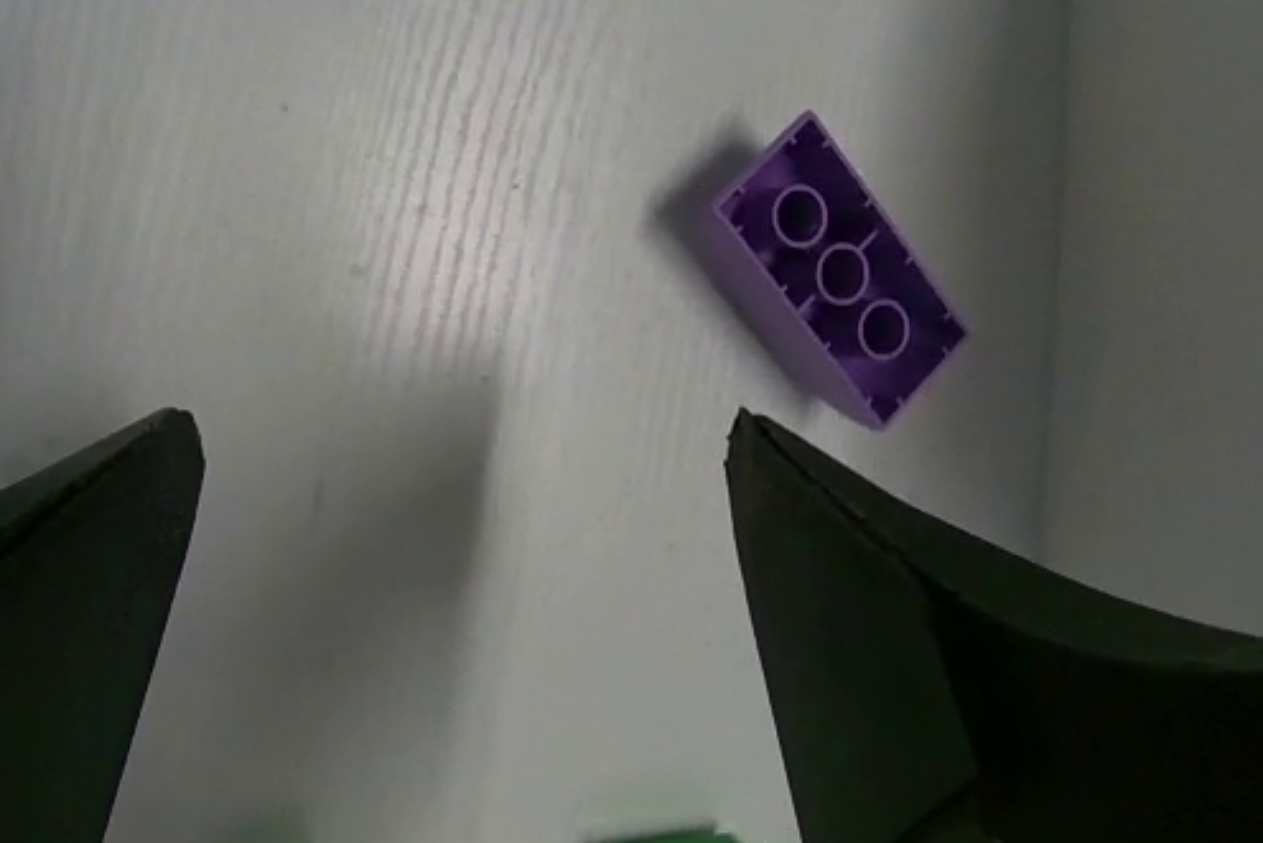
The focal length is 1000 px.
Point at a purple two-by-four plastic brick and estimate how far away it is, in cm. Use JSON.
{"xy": [811, 258], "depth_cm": 20.9}
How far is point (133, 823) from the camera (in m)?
0.19
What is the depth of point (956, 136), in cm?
24.1
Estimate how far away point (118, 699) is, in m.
0.12
